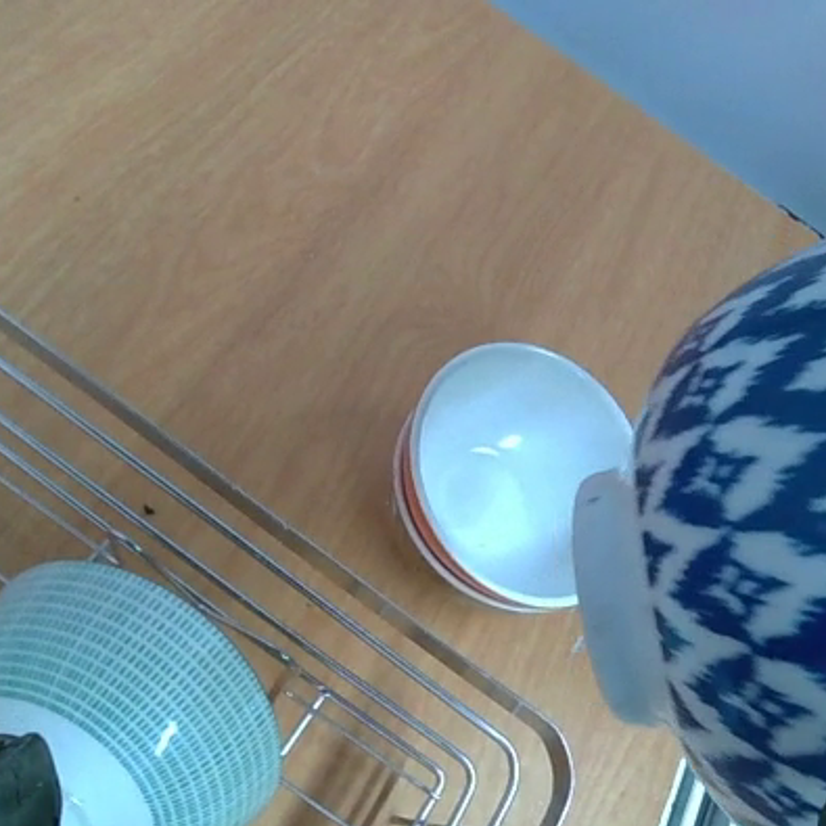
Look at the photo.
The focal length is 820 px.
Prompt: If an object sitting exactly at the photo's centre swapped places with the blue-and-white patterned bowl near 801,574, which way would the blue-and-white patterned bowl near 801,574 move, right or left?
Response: Left

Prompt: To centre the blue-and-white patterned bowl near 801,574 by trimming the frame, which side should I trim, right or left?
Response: Left

